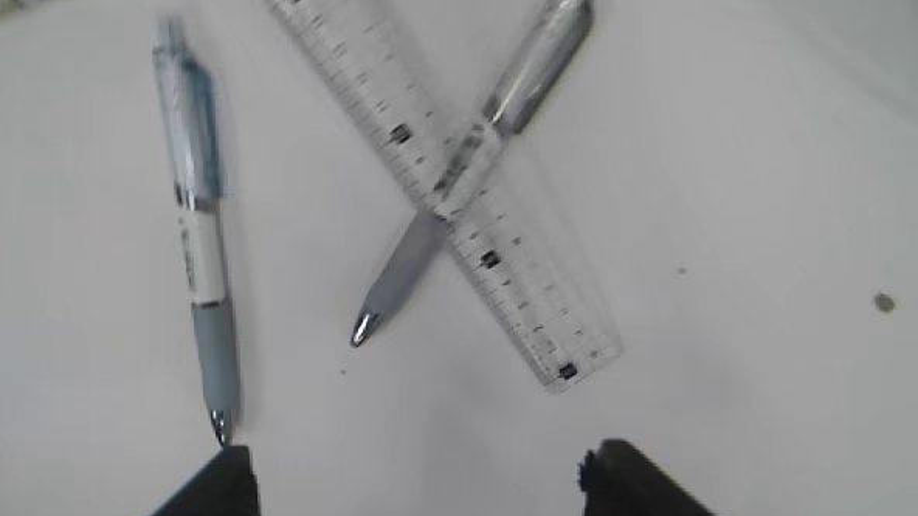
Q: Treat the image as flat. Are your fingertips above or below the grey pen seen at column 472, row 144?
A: Below
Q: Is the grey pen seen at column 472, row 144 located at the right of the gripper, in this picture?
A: Yes
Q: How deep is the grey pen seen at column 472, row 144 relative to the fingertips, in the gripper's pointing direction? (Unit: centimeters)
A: Approximately 13.9 cm
